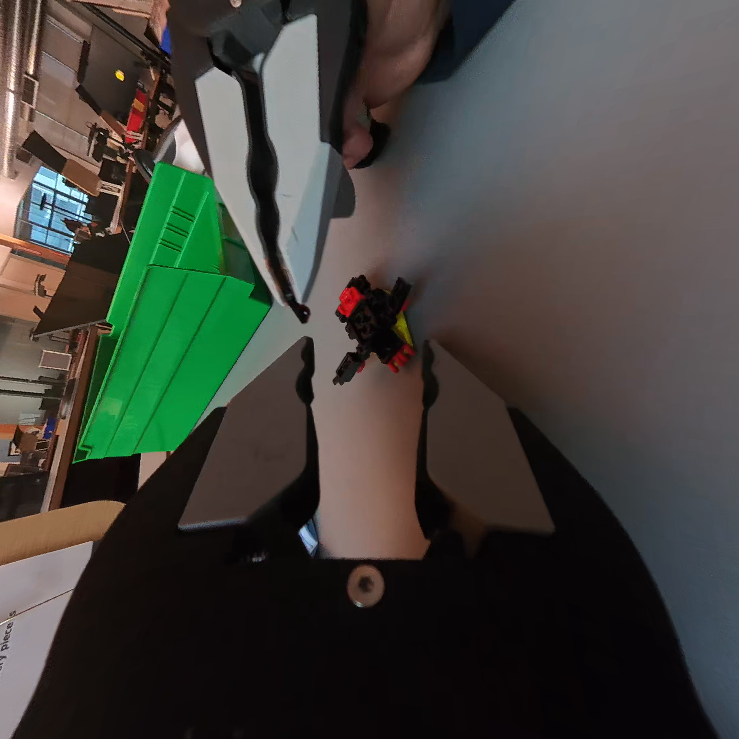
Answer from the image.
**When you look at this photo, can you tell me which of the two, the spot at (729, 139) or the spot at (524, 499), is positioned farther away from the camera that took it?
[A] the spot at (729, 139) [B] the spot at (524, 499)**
A

